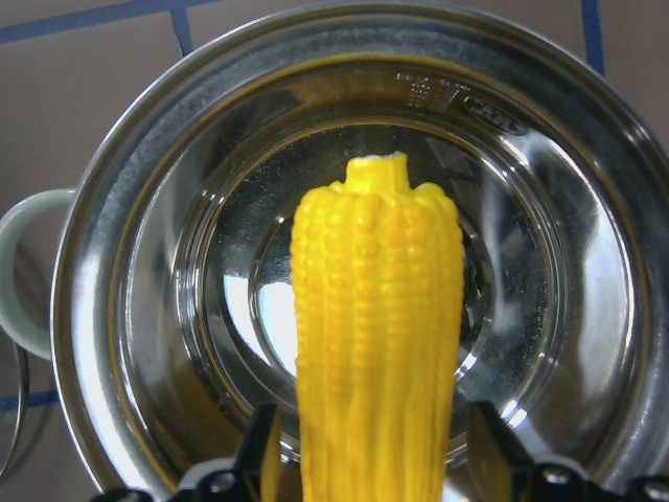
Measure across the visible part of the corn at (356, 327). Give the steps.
True size ≈ 5.6 cm
Opposite edges: (297, 327), (459, 327)
Size in the image = 459 − 297 = 162 px
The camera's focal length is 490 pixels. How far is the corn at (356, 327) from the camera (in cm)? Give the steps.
Depth = focal length × true size ÷ size in the image = 490 × 5.6 ÷ 162 = 16.9 cm
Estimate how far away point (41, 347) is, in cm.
18.9
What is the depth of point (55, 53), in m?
0.30
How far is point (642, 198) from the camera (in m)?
0.18
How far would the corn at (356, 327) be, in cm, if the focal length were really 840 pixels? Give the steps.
Depth = focal length × true size ÷ size in the image = 840 × 5.6 ÷ 162 = 29.0 cm
